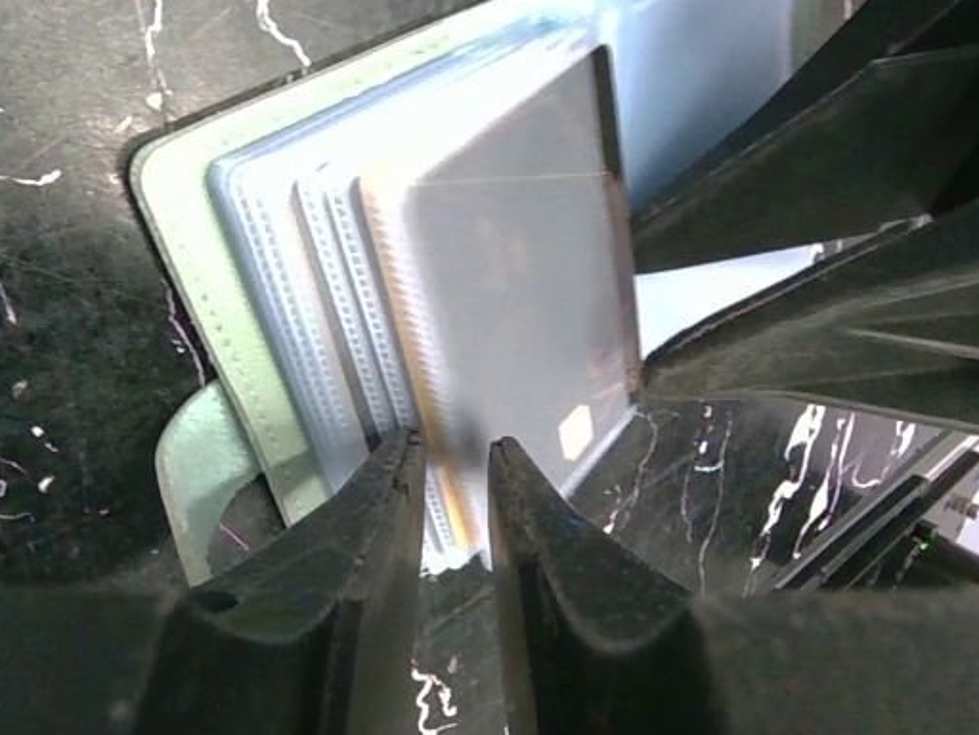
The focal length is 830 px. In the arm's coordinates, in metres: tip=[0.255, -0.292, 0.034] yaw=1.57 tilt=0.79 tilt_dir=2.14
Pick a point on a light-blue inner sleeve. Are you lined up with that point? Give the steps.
Light-blue inner sleeve: pixel (696, 27)
Spot straight below the gripper: (451, 451)
Offset right in the picture: about 0.082 m
Offset up in the picture: about 0.064 m
Picture right, in the arm's axes = (cos(yaw), sin(yaw)) = (cos(1.57), sin(1.57)) = (0.001, 1.000)
Picture up, in the arm's axes = (-sin(yaw), cos(yaw)) = (-1.000, 0.001)
Move = offset right * picture right + offset up * picture up = 0.082 * (0.001, 1.000) + 0.064 * (-1.000, 0.001) = (-0.064, 0.082) m
Target = tip + move = (0.255, -0.292) + (-0.064, 0.082) = (0.191, -0.210) m
Length of the move = sqrt((-0.064)^2 + 0.082^2) = 0.104 m
Lined up (within 0.02 m)? 0.104 >= 0.02, so no
